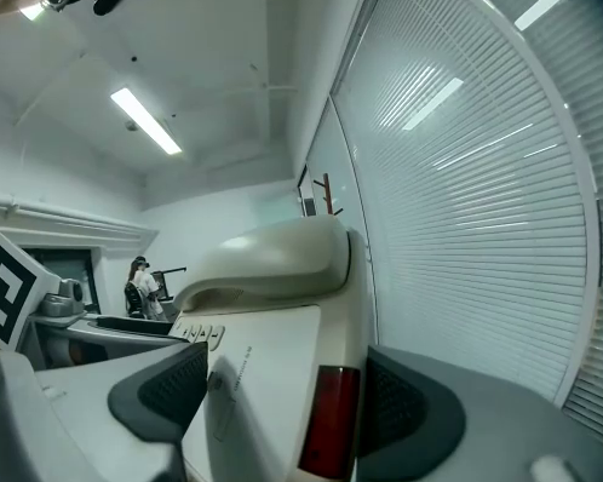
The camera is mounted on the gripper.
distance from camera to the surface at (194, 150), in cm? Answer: 297.2
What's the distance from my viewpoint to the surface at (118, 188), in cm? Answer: 225.8
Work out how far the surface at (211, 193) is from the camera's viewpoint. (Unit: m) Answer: 3.110
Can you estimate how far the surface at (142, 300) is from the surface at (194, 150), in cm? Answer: 282.1
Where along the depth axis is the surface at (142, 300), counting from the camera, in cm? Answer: 204.9
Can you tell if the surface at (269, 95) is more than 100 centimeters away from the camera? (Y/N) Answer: Y
